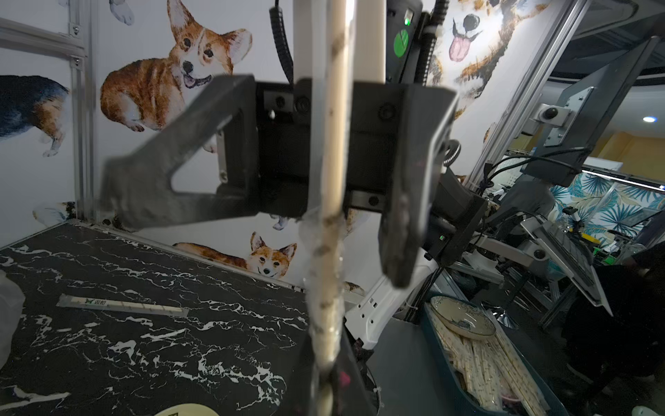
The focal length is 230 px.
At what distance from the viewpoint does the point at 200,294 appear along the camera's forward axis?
56.8 cm

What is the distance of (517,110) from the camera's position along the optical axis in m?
0.540

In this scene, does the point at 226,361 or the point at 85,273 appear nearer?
the point at 226,361

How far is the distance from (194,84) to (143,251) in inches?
17.04

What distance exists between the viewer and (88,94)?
58.1cm

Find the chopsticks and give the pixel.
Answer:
[333,180]

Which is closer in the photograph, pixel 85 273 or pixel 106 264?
pixel 85 273

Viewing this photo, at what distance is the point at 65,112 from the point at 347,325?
805mm

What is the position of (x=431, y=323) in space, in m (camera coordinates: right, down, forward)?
(0.296, 0.312, 0.645)

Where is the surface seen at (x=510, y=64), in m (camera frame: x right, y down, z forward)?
(0.429, -0.301, 0.538)

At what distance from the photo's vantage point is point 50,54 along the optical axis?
0.500m

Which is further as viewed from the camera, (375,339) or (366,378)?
(366,378)

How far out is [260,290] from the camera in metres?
0.645

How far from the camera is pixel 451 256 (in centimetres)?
38.5

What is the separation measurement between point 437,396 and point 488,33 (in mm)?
788

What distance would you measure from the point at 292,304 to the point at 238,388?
0.762 ft

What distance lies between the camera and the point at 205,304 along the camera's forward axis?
0.550 meters

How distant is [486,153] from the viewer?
59.3cm
